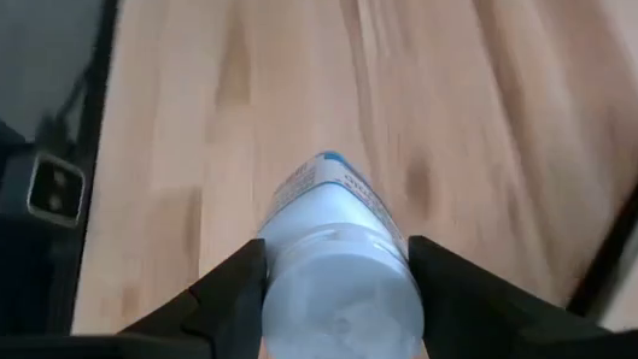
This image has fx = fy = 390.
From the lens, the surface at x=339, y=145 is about 282mm away.
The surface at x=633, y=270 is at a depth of 223mm.
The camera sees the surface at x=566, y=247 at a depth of 233mm.
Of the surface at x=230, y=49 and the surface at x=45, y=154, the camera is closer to the surface at x=45, y=154.
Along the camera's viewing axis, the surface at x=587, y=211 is 239mm out.
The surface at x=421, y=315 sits 87mm from the camera.
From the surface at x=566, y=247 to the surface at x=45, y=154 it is 337mm.
